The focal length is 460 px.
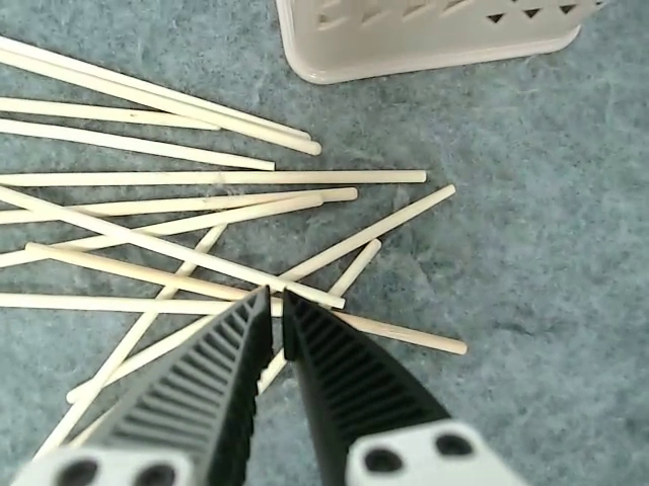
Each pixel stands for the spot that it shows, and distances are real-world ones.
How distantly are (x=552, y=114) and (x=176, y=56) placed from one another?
0.180 meters

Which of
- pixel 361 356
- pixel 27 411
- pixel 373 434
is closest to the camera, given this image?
pixel 373 434

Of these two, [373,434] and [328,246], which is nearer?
[373,434]

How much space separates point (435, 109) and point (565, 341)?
4.92 inches

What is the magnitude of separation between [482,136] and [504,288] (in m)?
0.073

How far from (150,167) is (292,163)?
64mm

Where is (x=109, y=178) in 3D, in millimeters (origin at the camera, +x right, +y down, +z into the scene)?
(-95, -30, 205)

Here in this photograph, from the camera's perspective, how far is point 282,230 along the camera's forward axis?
20.9 cm

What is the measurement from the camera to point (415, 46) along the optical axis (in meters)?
0.197

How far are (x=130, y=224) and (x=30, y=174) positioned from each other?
4.9 cm

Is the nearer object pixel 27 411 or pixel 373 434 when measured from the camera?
pixel 373 434

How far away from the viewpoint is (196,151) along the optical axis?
20.8 centimetres

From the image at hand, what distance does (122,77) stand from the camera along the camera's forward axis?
0.209 metres

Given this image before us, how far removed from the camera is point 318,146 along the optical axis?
0.209 metres

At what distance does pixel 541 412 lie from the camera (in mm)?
212

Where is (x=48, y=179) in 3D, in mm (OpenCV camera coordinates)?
(-122, -29, 204)

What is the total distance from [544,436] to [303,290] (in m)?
0.130

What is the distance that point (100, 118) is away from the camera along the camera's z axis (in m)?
0.207

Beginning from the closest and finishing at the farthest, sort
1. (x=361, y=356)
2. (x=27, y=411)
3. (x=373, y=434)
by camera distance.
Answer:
(x=373, y=434), (x=361, y=356), (x=27, y=411)

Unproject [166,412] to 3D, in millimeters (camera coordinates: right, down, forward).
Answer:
(-29, 32, 87)

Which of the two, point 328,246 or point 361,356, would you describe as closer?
point 361,356

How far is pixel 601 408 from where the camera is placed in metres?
0.214

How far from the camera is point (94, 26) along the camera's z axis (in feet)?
0.698
